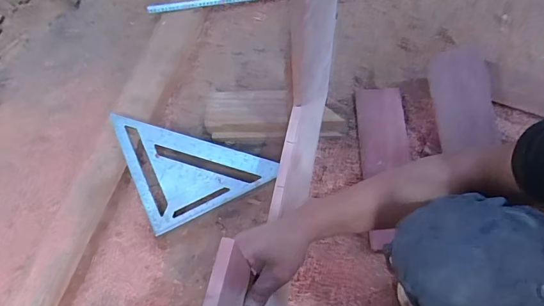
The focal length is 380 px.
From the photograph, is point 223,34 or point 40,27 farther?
point 40,27

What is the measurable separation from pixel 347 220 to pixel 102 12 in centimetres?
95.6

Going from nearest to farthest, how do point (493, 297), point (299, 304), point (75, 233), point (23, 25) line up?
point (493, 297) → point (299, 304) → point (75, 233) → point (23, 25)

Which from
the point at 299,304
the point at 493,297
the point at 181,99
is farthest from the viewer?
the point at 181,99

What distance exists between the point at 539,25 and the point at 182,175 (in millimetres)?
872

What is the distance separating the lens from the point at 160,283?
2.345 ft

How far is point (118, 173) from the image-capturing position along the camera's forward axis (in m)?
0.764

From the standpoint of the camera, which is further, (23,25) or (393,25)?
(23,25)

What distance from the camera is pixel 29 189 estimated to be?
2.722 feet

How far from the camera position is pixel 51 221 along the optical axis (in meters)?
0.785

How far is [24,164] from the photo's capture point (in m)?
0.862

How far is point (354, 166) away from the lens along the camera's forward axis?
29.88 inches

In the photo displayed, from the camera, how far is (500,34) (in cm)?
87.1

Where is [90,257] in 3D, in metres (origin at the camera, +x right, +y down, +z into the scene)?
(-0.349, 0.201, 0.730)

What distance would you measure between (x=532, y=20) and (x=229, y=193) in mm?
805

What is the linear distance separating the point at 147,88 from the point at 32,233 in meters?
0.391

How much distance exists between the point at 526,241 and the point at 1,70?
1.200 m

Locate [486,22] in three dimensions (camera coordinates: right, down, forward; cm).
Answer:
(50.9, -30.9, 90.1)

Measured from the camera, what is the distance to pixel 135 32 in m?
1.029

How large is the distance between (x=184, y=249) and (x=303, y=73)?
411mm

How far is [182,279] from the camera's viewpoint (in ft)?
2.345

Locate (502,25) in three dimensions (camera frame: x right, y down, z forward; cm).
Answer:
(54.2, -30.1, 89.4)

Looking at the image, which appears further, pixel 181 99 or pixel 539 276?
pixel 181 99
